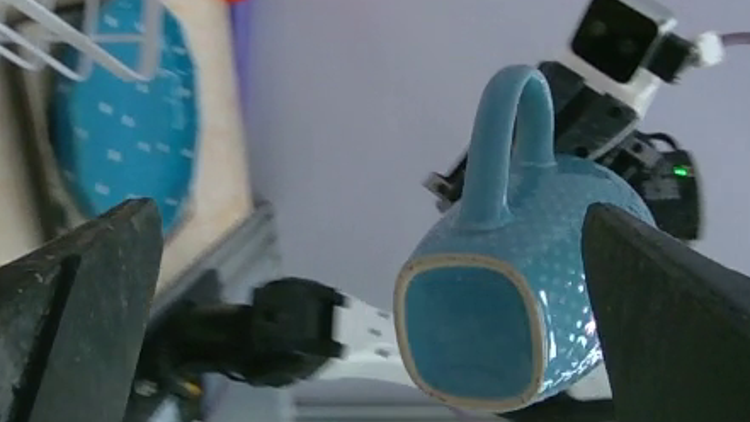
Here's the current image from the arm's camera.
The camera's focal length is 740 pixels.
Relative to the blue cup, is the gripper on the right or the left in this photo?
left
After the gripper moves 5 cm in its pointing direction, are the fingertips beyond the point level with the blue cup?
Yes.
